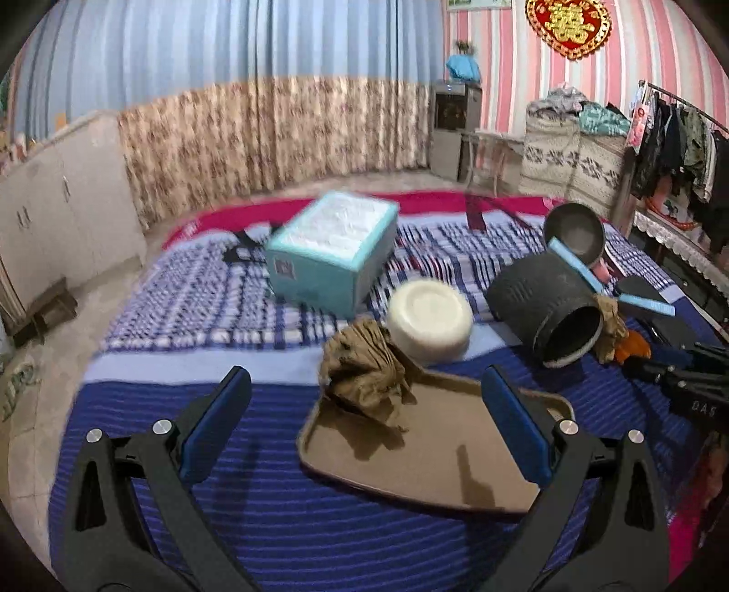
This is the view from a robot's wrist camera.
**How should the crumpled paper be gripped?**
Gently, with a light pinch.

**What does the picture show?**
A gripper faces a striped blue cloth holding several household objects, in a room with curtains and a clothes rack.

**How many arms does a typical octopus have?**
An octopus typically has eight arms.

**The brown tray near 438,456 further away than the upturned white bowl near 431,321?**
No

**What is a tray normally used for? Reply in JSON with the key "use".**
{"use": "holding or carrying items"}

